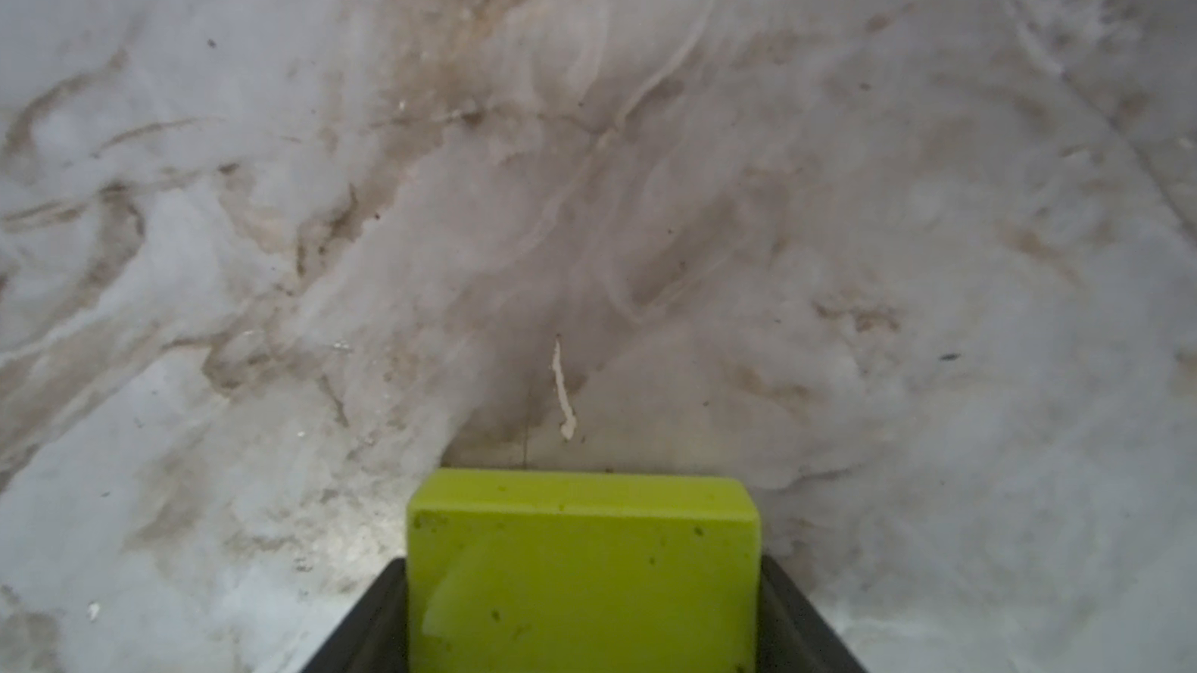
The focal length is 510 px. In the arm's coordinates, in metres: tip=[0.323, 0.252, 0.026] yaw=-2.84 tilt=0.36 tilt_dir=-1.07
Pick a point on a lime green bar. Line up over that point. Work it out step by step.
Lime green bar: pixel (583, 583)
Spot straight below the gripper: (577, 584)
Gap right in the picture ≈ 0.001 m
Gap up in the picture ≈ 0.006 m
Picture right, in the arm's axes = (cos(yaw), sin(yaw)) = (cos(-2.84), sin(-2.84)) = (-0.955, -0.297)
Picture up, in the arm's axes = (-sin(yaw), cos(yaw)) = (0.297, -0.955)
Move = gap right × picture right + gap up × picture up = 0.001 × (-0.955, -0.297) + 0.006 × (0.297, -0.955) = (0.001, -0.006) m
New position = tip + move = (0.323, 0.252) + (0.001, -0.006) = (0.324, 0.246) m
Distance to move = √(0.001² + (-0.006)²) = 0.006 m
Already lined up (within 0.02 m)? 0.006 < 0.02, so yes
